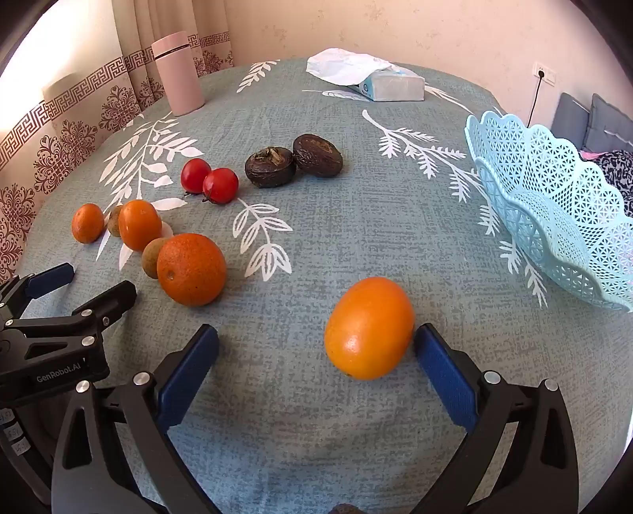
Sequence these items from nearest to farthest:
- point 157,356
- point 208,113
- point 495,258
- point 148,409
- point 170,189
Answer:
point 148,409 < point 157,356 < point 495,258 < point 170,189 < point 208,113

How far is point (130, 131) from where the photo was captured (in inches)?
12.16

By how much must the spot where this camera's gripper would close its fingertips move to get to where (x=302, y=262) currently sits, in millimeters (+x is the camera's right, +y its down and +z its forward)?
(-8, -35, 8)

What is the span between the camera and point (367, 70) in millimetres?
239

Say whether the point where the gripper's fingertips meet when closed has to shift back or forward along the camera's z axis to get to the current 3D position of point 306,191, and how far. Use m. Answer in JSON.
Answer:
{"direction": "forward", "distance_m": 0.043}

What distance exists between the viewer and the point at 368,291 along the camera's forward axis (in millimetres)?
92

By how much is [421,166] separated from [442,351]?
0.162m

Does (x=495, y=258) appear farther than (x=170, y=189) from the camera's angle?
No

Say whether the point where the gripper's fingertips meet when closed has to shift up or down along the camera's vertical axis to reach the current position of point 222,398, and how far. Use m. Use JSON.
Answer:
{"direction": "down", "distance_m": 0.027}

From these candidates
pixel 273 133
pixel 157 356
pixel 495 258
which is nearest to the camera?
pixel 157 356

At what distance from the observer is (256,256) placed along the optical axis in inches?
5.56

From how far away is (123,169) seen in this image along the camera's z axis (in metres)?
0.232

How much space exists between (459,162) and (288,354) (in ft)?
0.726

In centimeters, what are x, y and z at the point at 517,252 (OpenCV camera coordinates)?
(14.6, -0.5, 12.9)

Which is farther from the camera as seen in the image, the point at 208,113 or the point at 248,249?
the point at 208,113

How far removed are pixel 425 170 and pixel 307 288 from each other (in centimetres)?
14.3

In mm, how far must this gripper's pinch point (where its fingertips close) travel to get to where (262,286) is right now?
36

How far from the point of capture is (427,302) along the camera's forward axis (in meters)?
0.117

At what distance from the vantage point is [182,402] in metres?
0.066

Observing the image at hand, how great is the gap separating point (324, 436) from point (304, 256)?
96 mm

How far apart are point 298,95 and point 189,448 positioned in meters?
0.391

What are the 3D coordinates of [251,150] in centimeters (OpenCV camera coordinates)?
(-6.0, -10.7, 21.5)

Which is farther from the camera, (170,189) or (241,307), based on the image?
(170,189)

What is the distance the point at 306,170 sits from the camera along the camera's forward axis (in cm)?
16.9

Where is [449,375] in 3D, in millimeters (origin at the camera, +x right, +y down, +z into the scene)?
(49, 42, 71)

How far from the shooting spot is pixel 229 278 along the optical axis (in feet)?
0.439

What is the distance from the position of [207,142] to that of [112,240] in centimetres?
14.9
